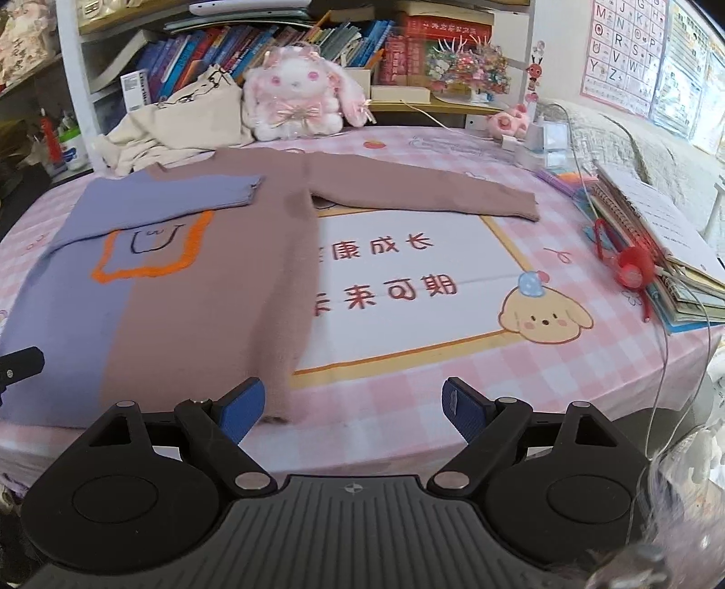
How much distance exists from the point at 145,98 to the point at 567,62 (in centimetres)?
120.9

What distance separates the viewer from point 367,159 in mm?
448

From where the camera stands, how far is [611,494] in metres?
0.042

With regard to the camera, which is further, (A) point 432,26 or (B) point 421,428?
(A) point 432,26

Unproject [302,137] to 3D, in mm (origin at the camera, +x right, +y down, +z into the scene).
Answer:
(-85, -286, 535)

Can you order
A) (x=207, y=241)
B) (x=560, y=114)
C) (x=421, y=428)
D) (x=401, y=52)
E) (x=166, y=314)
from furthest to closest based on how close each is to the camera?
(x=401, y=52) > (x=560, y=114) > (x=207, y=241) > (x=166, y=314) > (x=421, y=428)

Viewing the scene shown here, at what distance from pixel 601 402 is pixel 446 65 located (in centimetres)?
66.9

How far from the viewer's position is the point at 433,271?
11.81 inches

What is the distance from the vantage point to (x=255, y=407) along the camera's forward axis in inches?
4.71

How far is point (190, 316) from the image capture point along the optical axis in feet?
0.829

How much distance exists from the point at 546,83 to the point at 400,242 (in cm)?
96.6

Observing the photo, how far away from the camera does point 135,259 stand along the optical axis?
0.996 feet

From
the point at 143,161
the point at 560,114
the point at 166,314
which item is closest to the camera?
the point at 166,314

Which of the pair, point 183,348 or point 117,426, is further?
point 183,348

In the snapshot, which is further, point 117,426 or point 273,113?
point 273,113

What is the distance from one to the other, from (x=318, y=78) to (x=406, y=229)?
33.5 cm

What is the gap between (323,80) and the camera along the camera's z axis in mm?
470

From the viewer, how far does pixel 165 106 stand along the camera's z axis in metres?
0.505

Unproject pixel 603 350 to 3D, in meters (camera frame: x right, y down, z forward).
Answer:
(0.220, 0.042, 0.234)

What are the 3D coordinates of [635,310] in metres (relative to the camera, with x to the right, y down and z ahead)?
(0.302, 0.008, 0.266)

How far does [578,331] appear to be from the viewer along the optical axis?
249 mm

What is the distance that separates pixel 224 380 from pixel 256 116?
485mm

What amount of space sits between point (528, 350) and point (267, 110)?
532 mm
